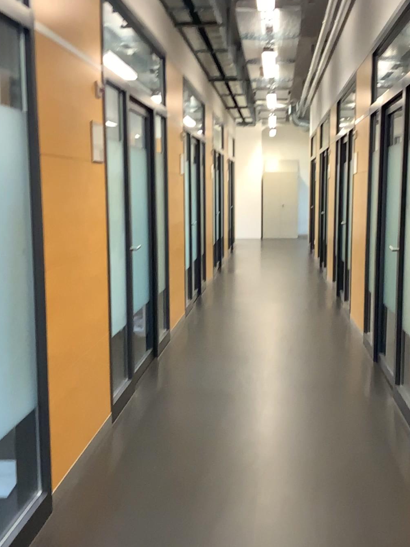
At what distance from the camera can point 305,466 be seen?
336 centimetres

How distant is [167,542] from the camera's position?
266cm

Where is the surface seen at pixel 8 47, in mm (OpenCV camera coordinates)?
(-748, -862, 2511)

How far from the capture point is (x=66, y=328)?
319 cm

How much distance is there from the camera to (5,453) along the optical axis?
250cm

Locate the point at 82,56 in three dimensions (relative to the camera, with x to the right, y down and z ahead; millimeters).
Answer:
(-633, -1118, 3381)

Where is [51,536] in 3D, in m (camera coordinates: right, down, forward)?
(-0.64, 1.09, 2.75)

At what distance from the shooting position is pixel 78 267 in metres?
3.40

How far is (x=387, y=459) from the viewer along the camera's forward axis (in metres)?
3.42

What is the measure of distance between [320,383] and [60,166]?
2617 millimetres

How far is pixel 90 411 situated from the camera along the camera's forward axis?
3.68 metres

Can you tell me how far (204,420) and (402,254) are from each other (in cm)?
161

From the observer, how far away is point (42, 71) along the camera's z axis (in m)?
2.81

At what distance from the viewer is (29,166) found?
2.72m

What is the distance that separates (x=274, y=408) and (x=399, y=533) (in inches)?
63.8
